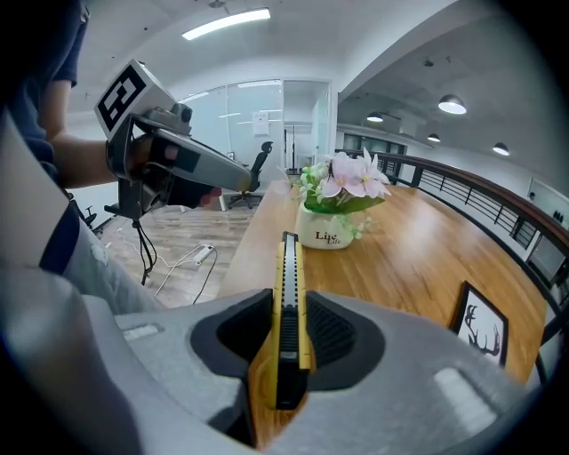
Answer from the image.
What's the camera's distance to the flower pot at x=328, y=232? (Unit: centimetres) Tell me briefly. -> Depth: 23.8 centimetres.
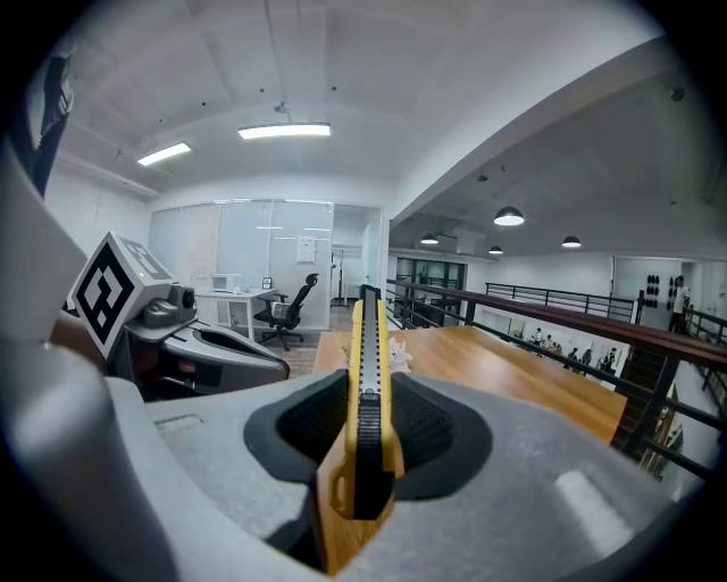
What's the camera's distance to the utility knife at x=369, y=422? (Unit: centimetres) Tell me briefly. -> Depth: 9.1 centimetres.
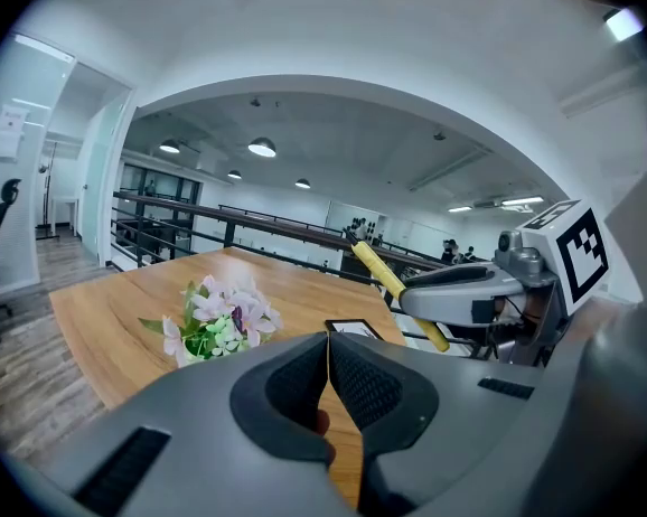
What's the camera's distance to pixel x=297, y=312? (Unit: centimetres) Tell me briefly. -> Depth: 55.5 centimetres.
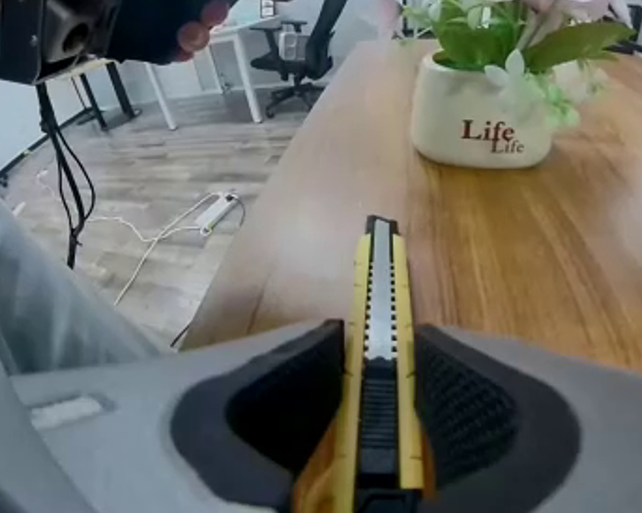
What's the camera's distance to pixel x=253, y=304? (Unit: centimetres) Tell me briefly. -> Depth: 16.2 centimetres.
